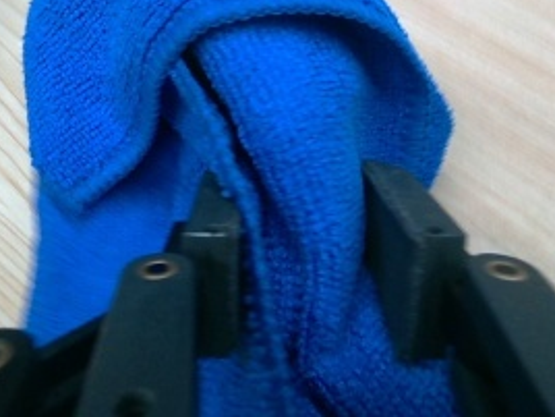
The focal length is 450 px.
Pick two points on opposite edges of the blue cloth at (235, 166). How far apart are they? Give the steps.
Actual span ≈ 10.3 cm
Edges: (36, 168), (438, 165)
Span in pixels = √((438 - 36)² + (168 - 165)²) = 402 px
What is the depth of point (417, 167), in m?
0.111
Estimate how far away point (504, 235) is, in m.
0.128
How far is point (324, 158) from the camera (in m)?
0.082
